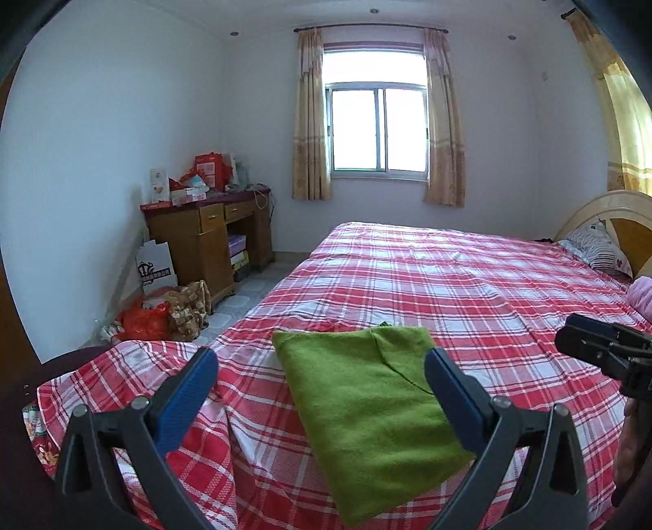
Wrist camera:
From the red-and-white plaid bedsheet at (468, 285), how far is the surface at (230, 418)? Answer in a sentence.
The red-and-white plaid bedsheet at (468, 285) and the surface at (230, 418) sit about 686 mm from each other.
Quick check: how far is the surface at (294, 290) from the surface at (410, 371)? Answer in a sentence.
Measured in 3D, the distance from the surface at (294, 290) to the surface at (410, 371) is 396 mm.
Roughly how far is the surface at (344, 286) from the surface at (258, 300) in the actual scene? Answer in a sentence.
Measured in 3D, the distance from the surface at (344, 286) to the surface at (258, 300) is 1299 mm.
